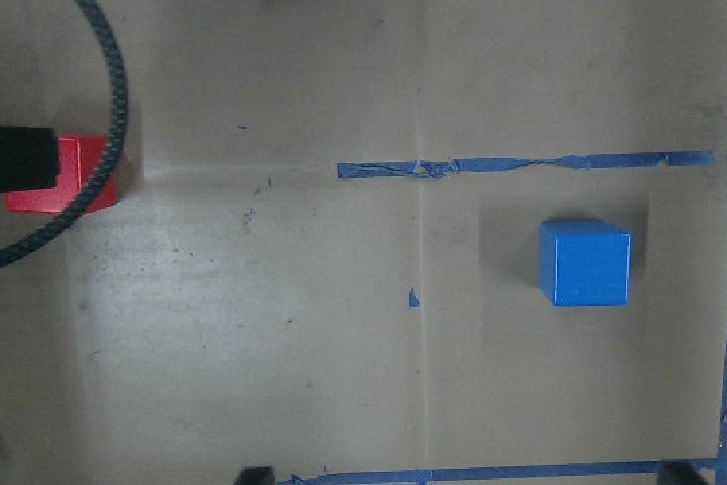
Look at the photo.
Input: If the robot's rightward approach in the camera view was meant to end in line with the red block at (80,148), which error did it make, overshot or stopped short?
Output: overshot
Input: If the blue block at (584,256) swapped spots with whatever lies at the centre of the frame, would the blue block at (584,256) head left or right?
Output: left
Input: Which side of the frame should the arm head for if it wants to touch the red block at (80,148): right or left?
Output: left
